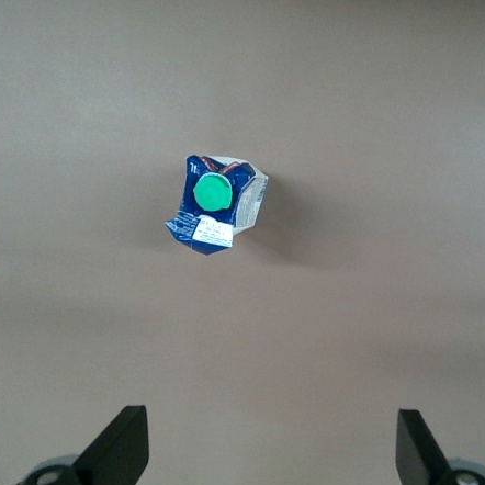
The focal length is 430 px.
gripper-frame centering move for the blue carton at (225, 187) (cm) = 6 to the left / 10 up
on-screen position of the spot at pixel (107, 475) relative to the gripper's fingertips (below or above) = below
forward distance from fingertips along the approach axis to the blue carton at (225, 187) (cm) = 23
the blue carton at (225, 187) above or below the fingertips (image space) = above
